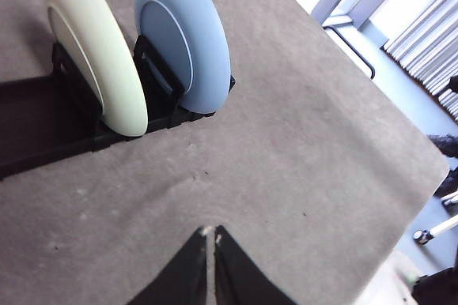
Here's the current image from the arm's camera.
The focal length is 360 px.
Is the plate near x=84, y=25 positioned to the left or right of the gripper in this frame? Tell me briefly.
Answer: Relative to the gripper, the plate near x=84, y=25 is on the left.
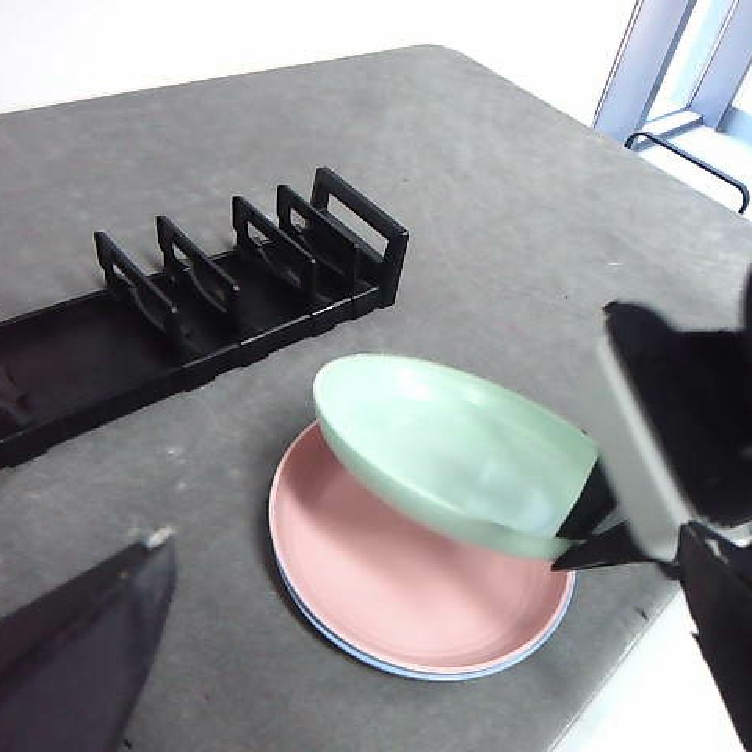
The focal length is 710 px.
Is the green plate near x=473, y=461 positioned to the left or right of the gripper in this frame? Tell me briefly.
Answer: Relative to the gripper, the green plate near x=473, y=461 is on the right.
